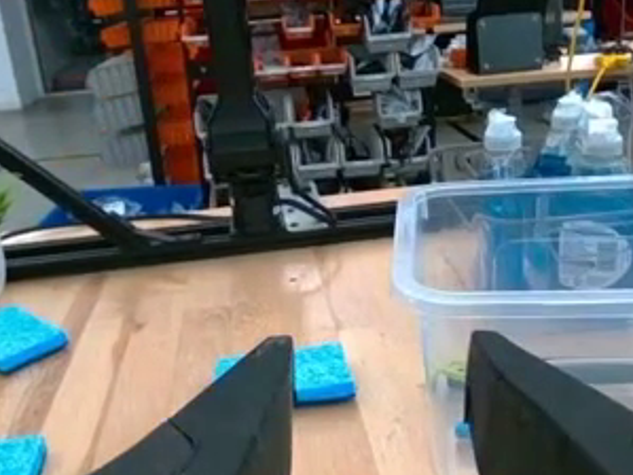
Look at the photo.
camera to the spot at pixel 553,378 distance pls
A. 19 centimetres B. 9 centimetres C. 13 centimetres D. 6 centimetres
B
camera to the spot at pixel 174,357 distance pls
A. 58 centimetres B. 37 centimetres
A
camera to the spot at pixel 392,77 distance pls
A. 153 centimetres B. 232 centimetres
B
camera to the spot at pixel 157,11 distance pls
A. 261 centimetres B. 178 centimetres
A
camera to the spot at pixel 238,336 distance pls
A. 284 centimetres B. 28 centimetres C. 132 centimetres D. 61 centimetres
D
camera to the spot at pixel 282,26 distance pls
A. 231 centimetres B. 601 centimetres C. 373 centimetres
A
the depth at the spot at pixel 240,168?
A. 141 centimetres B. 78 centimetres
B
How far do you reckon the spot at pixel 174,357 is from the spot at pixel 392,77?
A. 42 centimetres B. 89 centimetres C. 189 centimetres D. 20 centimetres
C
